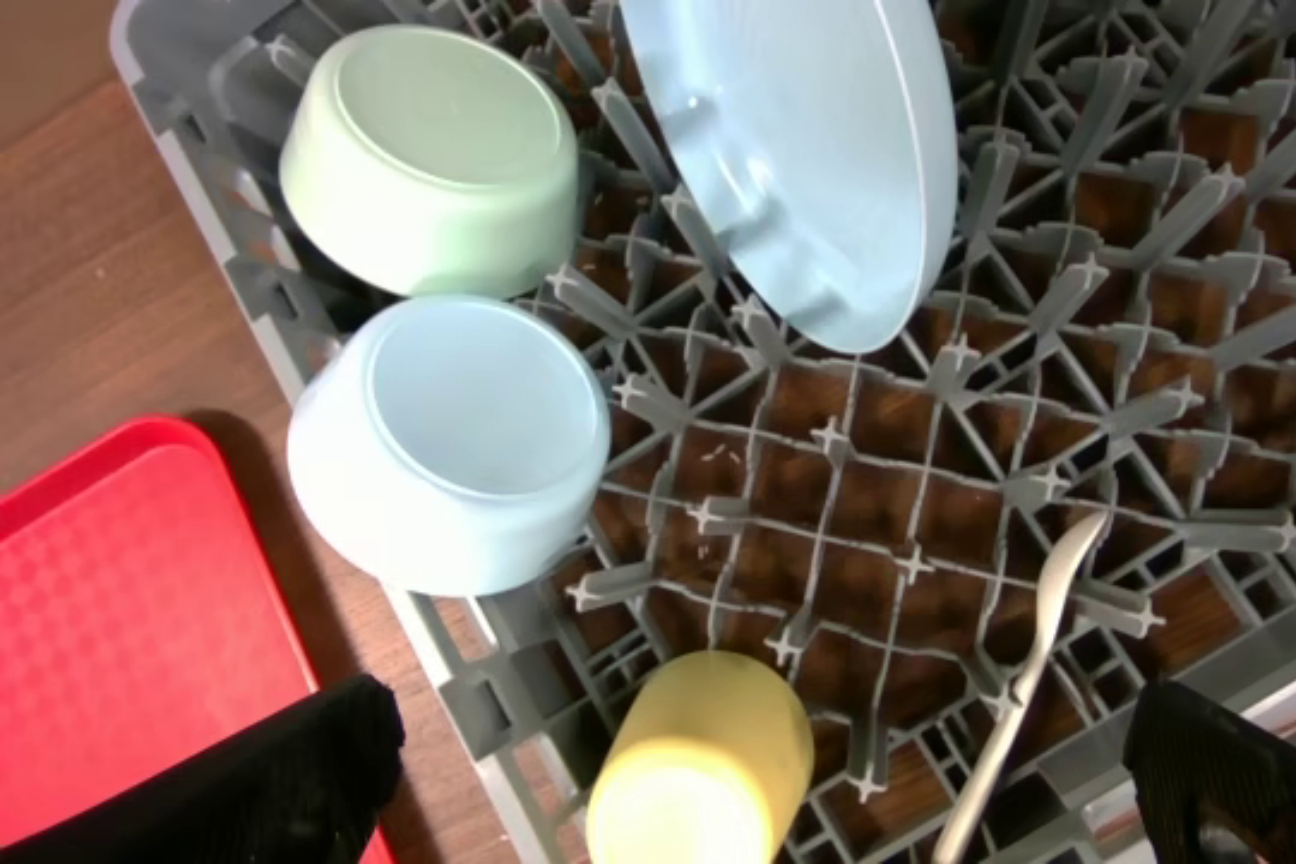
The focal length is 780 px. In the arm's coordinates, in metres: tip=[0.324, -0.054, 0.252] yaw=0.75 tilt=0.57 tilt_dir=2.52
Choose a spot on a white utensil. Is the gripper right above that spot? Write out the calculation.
White utensil: pixel (1054, 584)
Where the gripper would land: (835, 580)
Gap right in the picture ~ 0.085 m
Gap up in the picture ~ 0.003 m
Picture right, in the arm's axes = (cos(yaw), sin(yaw)) = (cos(0.75), sin(0.75)) = (0.732, 0.682)
Picture up, in the arm's axes = (-sin(yaw), cos(yaw)) = (-0.682, 0.732)
Move = gap right * picture right + gap up * picture up = 0.085 * (0.732, 0.682) + 0.003 * (-0.682, 0.732) = (0.060, 0.060) m
Goal = tip + move = (0.324, -0.054) + (0.060, 0.060) = (0.384, 0.006) m
Length of the move = sqrt(0.060**2 + 0.060**2) = 0.085 m
Lined up (within 0.02 m)? 0.085 >= 0.02, so no
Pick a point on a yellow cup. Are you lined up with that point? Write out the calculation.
Yellow cup: pixel (709, 769)
Where the gripper would land: (835, 580)
Gap right in the picture ~ -0.033 m
Gap up in the picture ~ -0.047 m
Picture right, in the arm's axes = (cos(yaw), sin(yaw)) = (cos(0.75), sin(0.75)) = (0.732, 0.682)
Picture up, in the arm's axes = (-sin(yaw), cos(yaw)) = (-0.682, 0.732)
Move = gap right * picture right + gap up * picture up = -0.033 * (0.732, 0.682) + (-0.047) * (-0.682, 0.732) = (0.008, -0.057) m
Goal = tip + move = (0.324, -0.054) + (0.008, -0.057) = (0.332, -0.111) m
Length of the move = sqrt(0.008**2 + (-0.057)**2) = 0.058 m
Lined up (within 0.02 m)? 0.058 >= 0.02, so no
